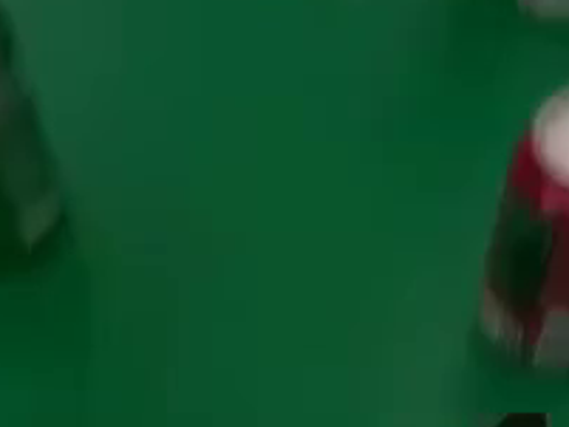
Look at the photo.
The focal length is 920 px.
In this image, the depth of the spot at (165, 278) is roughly 469mm.
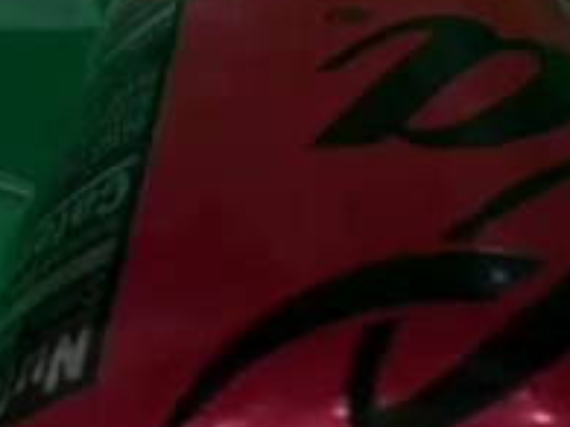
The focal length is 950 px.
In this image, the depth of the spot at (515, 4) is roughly 87mm.
